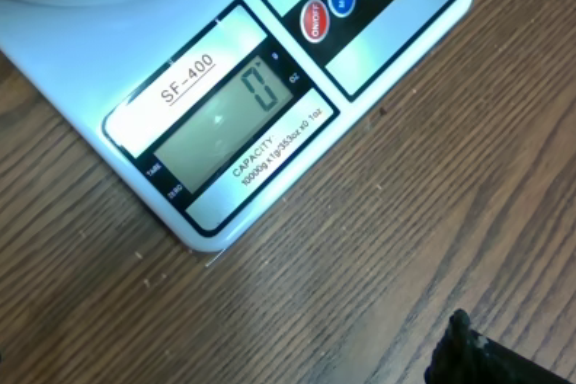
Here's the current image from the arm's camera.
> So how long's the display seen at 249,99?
51 millimetres.
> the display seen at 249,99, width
20 millimetres.
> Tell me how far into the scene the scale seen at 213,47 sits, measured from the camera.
165 millimetres.
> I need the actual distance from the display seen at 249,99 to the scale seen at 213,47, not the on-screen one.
22 millimetres.
